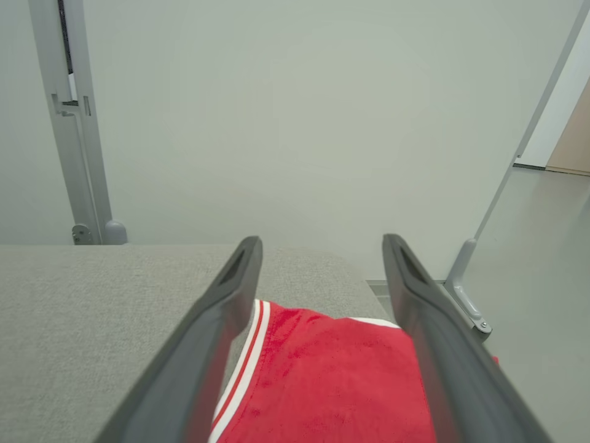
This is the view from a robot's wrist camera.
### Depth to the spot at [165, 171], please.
23.5 inches

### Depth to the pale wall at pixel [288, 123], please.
23.2 inches

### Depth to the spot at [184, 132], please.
22.2 inches

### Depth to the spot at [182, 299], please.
13.2 inches

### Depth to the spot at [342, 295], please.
15.5 inches

